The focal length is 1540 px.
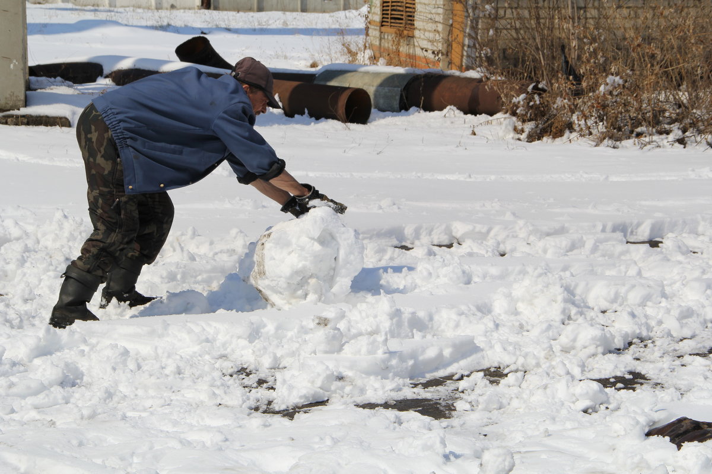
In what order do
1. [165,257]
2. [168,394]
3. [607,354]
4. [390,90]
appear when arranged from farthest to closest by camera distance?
[390,90]
[165,257]
[607,354]
[168,394]

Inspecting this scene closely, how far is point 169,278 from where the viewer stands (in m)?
7.89

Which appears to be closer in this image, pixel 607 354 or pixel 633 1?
pixel 607 354

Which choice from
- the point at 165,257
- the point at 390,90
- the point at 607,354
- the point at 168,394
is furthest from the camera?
the point at 390,90

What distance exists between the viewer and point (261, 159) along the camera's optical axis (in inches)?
239

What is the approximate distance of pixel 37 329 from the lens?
20.8ft

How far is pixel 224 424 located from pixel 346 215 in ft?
16.9

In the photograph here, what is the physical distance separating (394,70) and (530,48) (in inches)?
190

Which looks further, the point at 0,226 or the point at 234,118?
the point at 0,226

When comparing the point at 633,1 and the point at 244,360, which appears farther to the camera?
the point at 633,1

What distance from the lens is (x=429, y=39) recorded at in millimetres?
24484

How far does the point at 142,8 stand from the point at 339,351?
4924 centimetres

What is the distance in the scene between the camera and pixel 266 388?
566cm

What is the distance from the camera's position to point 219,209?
1033cm

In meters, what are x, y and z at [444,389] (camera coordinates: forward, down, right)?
(5.78, 0.57, 0.33)

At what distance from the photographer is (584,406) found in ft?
17.2

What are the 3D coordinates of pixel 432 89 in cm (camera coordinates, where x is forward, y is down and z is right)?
(2025, -194, 100)

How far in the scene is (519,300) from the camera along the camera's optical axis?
715 centimetres

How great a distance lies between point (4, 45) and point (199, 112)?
10286mm

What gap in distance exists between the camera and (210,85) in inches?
244

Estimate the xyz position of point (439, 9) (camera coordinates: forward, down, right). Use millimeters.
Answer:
(24281, -3595, 1317)

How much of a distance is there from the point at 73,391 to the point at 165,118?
50.7 inches

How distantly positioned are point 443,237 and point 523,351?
3398 mm
